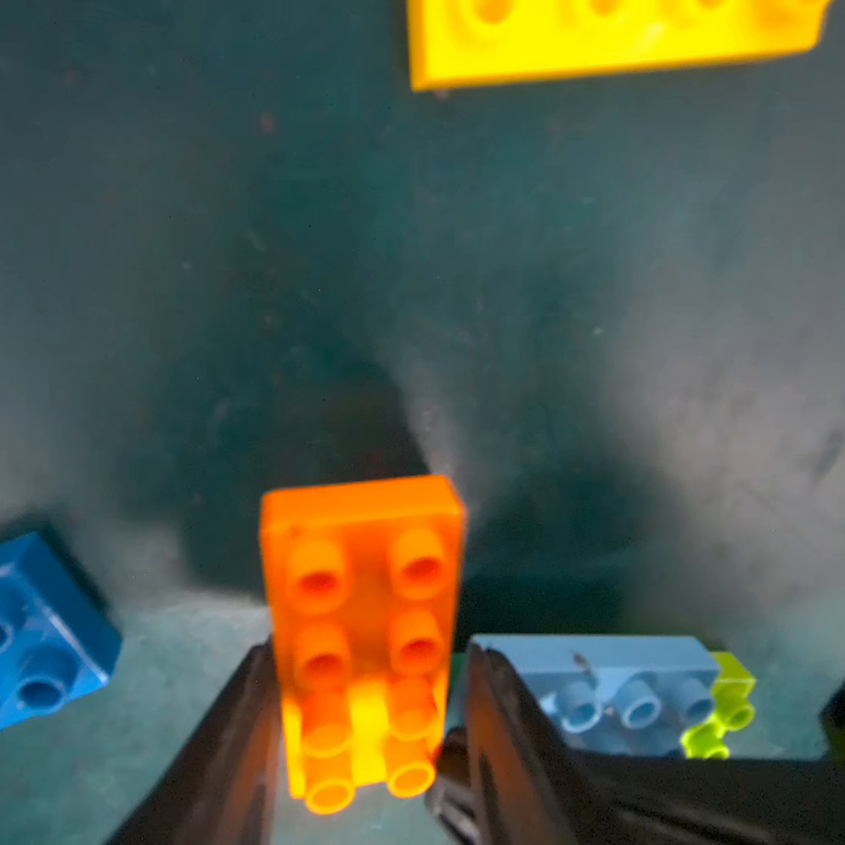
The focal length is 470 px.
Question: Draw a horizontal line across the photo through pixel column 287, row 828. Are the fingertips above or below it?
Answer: The fingertips appear above pixel column 287, row 828 in the photo.

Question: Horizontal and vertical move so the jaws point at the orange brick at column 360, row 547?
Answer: Correction is 0.4 cm left and 3.3 cm up.

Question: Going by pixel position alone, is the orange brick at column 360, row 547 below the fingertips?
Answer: No.

